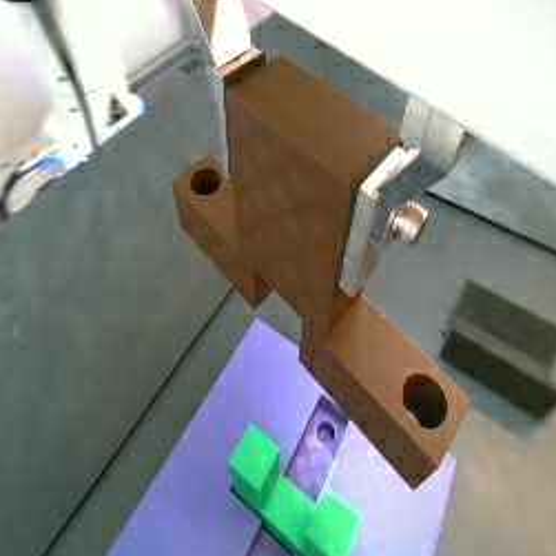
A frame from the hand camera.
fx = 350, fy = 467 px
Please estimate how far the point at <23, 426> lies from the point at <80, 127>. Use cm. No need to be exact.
33cm

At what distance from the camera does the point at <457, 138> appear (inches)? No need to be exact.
4in

